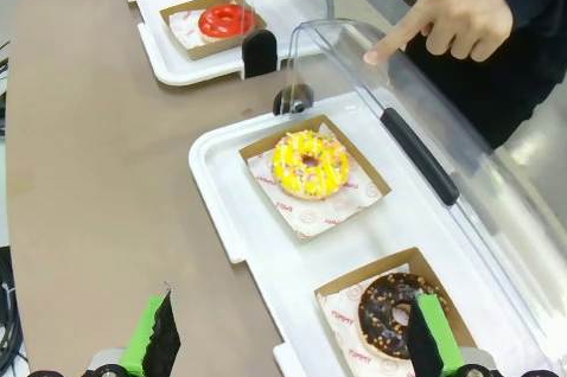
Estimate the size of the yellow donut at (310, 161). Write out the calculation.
Actual size ≈ 9.1 cm
Edge pixels: (272, 165), (348, 165)
Apparent size = 348 - 272 = 76 px
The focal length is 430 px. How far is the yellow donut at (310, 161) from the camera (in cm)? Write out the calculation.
Distance = focal length · actual size / apparent size = 430 · 9.1 / 76 = 51.5 cm
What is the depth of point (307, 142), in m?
0.521
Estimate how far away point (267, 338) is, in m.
0.420
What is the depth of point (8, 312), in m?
0.531
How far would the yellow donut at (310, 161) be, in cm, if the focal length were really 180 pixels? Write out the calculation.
Distance = focal length · actual size / apparent size = 180 · 9.1 / 76 = 21.6 cm
